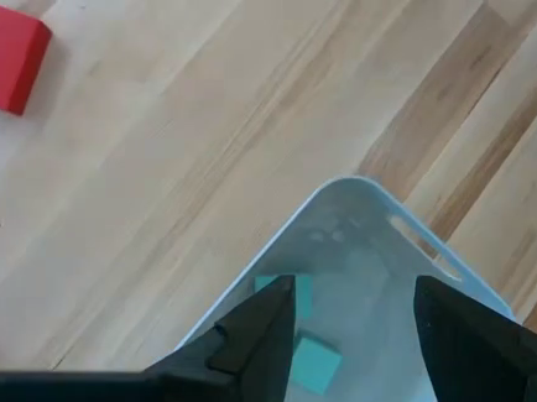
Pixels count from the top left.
Is pulling the red block located at (3, 67) to the right in the photo a way to move it away from the teal block located at (316, 359)?
no
After a 180-degree roll of the camera about its lens axis, is the red block located at (3, 67) pictured to the left or right of the teal block located at (316, 359)?
right
